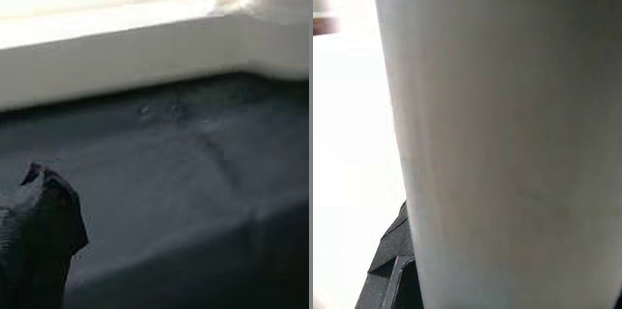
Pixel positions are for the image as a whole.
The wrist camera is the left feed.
The distance from the corner socket near (305, 32) to the point at (78, 120) is 11.0 centimeters.
From where the picture was taken, the corner socket near (305, 32) is about 26.3 centimeters away.
The scene depth at the point at (11, 84) is 27.6 centimeters.
The distance separating the point at (11, 84) and the point at (242, 269) is roughly 13.4 centimeters.
Depth-wise, of the point at (105, 20) and the point at (202, 284), the nearer is the point at (202, 284).
Of the point at (78, 120) and the point at (303, 167), the lower depth value goes to the point at (303, 167).
Taking depth into account, the point at (50, 151) and the point at (105, 20) are 6.5 centimeters apart.
The depth of the point at (50, 151) is 26.8 centimeters.
